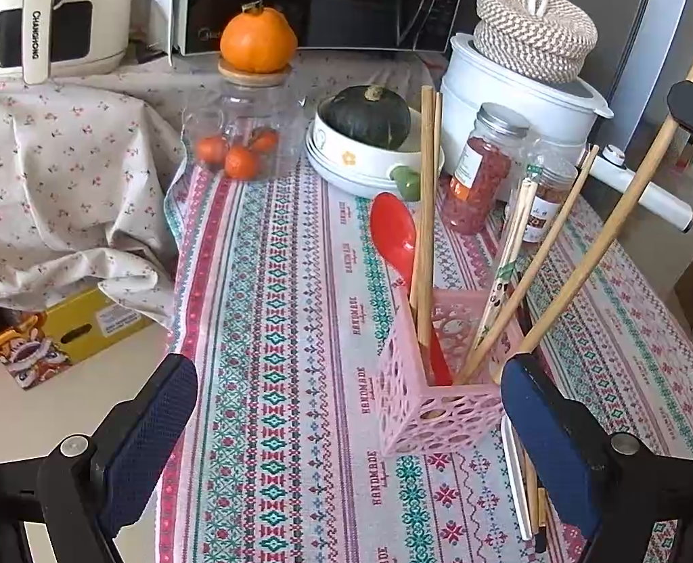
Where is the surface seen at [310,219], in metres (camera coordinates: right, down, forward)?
(-0.038, -0.065, 0.436)

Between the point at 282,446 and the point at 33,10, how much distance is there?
1.559 feet

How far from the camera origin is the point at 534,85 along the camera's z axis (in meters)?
0.397

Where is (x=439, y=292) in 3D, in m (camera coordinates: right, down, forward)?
(0.058, 0.007, 0.254)

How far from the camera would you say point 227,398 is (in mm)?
283

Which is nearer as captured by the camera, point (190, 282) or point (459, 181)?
point (190, 282)

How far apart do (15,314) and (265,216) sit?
1.356ft

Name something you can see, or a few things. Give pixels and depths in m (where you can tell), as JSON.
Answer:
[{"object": "pink perforated utensil holder", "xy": [442, 384]}, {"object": "white pot", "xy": [520, 105], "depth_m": 0.420}, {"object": "green squash", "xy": [367, 126], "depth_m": 0.430}, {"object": "red spoon", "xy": [395, 234], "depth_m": 0.240}]

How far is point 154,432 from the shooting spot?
85 mm

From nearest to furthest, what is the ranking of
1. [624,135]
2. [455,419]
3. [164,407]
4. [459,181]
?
[164,407] < [455,419] < [459,181] < [624,135]

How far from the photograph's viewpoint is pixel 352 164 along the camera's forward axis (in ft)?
1.432

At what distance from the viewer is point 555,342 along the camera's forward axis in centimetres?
37.6

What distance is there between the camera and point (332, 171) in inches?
17.75

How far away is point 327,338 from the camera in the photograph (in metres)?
0.336

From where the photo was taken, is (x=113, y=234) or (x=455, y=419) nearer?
(x=455, y=419)

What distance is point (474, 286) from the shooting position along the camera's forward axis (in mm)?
413

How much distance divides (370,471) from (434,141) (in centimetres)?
21.6

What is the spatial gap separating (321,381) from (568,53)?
0.421 meters
